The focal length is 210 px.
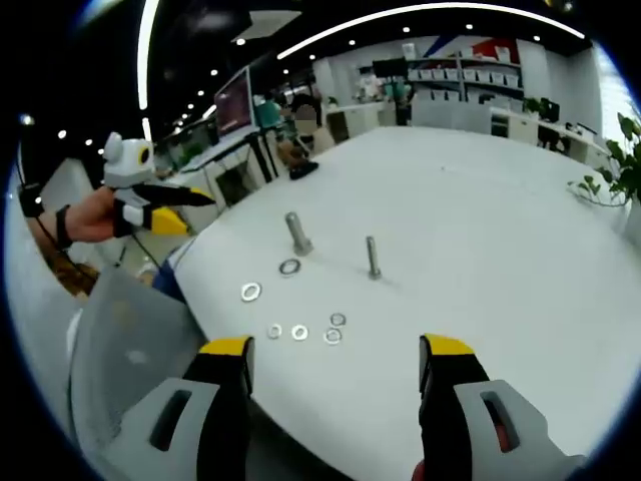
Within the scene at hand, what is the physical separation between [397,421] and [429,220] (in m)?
0.290

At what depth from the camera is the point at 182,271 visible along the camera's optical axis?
0.387 meters

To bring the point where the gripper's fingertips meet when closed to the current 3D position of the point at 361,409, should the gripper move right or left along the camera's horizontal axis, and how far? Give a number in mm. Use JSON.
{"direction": "right", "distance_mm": 25}

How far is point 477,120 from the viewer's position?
674mm

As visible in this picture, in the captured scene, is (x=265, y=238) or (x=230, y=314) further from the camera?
(x=265, y=238)

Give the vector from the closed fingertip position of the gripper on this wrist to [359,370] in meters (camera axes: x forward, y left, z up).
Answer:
(0.049, -0.025, -0.057)

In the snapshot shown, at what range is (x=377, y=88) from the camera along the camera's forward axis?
116.32 inches

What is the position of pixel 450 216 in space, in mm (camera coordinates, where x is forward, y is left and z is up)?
(312, -205, 46)

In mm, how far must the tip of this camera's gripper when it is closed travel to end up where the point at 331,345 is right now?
89

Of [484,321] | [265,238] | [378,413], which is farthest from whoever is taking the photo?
[265,238]

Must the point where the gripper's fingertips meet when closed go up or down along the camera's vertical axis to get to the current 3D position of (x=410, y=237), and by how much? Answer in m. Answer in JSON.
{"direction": "up", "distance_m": 0.071}

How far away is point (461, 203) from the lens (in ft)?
1.095

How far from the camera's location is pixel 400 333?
194 mm

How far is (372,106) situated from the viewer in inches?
104.92

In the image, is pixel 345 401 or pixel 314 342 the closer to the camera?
pixel 345 401

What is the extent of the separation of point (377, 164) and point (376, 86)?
358.4cm

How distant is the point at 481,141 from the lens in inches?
23.73

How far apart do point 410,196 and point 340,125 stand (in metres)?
3.042

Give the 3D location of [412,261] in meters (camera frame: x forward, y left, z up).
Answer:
(0.264, -0.111, -0.022)

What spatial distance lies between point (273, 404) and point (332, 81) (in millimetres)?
4760

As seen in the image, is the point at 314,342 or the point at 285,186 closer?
the point at 314,342

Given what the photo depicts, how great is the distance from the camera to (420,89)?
3.028m

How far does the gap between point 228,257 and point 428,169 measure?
1.656ft

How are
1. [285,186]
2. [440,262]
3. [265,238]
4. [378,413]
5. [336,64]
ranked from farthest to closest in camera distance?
[336,64] > [285,186] > [265,238] > [440,262] > [378,413]

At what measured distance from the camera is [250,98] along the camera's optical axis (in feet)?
1.759

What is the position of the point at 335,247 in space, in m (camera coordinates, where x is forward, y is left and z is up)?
(0.327, -0.011, -0.004)

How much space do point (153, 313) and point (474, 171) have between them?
0.724m
